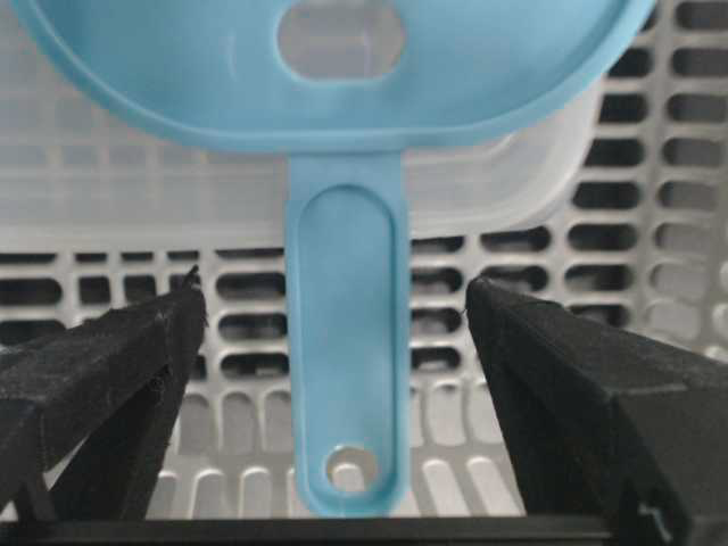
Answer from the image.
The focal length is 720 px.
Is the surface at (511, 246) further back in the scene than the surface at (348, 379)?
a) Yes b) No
a
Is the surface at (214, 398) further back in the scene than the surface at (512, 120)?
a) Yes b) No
a
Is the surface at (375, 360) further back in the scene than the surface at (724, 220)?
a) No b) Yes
a
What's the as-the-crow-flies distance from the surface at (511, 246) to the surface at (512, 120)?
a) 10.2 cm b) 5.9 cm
a
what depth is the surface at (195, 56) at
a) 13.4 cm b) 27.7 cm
a
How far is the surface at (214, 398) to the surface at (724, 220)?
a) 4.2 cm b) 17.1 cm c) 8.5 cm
b
